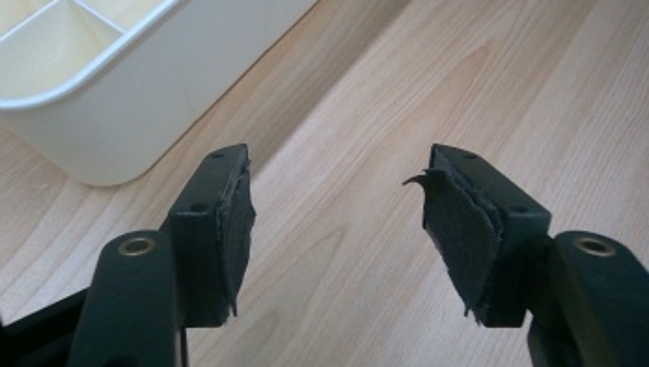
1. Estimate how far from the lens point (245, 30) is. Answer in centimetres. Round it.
19cm.
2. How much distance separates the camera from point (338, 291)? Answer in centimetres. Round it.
18cm.
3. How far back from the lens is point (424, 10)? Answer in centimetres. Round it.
25cm.
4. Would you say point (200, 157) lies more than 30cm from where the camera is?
Nope.
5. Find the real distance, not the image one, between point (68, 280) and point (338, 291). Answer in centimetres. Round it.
12cm.
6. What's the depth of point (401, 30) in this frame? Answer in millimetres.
242mm.
